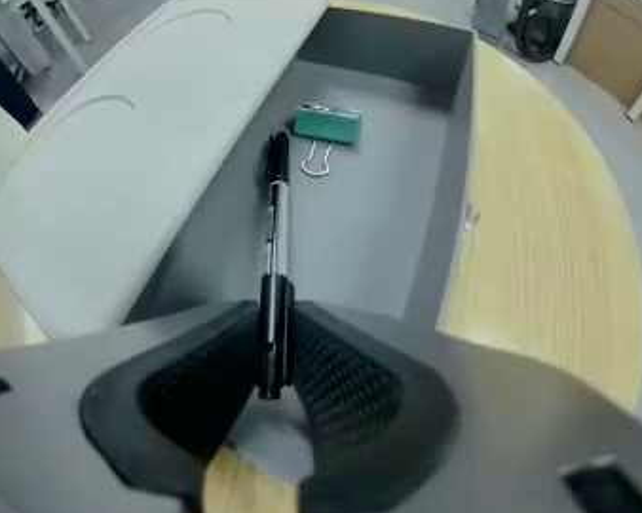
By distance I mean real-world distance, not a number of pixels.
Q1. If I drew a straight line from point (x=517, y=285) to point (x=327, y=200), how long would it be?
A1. 12.1 centimetres.

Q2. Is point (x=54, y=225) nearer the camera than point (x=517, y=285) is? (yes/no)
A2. Yes.

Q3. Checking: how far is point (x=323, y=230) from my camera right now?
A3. 16.3 centimetres.

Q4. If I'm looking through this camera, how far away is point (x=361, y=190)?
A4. 16.8 centimetres.

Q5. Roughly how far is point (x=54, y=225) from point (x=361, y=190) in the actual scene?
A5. 16.2 centimetres.

